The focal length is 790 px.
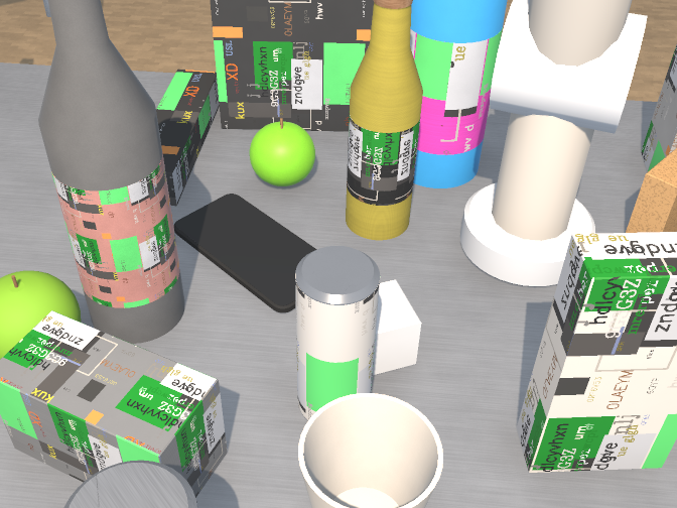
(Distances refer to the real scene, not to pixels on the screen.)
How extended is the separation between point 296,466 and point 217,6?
0.450 meters

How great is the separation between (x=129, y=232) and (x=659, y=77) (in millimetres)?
2147

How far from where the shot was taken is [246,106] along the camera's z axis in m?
0.831

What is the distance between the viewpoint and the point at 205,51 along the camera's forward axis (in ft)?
7.827

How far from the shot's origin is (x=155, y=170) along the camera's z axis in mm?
539

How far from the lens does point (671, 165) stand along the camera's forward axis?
69.0cm

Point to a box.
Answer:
(631,346)

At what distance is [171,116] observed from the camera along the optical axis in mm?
795

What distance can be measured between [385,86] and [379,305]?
6.84 inches

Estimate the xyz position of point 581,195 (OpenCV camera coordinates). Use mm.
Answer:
(239, -58, 777)

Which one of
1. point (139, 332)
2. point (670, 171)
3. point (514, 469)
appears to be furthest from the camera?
point (670, 171)

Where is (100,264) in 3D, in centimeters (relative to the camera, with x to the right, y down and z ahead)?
(-17.1, 0.8, 56.4)

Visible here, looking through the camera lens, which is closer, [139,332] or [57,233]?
[139,332]

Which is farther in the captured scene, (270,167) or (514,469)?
(270,167)

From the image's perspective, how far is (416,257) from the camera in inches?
27.65

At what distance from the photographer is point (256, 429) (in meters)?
0.561

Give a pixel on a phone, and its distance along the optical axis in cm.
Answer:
(247,248), 69.4 cm

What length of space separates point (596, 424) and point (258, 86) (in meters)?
0.487

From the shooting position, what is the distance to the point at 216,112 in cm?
87.2
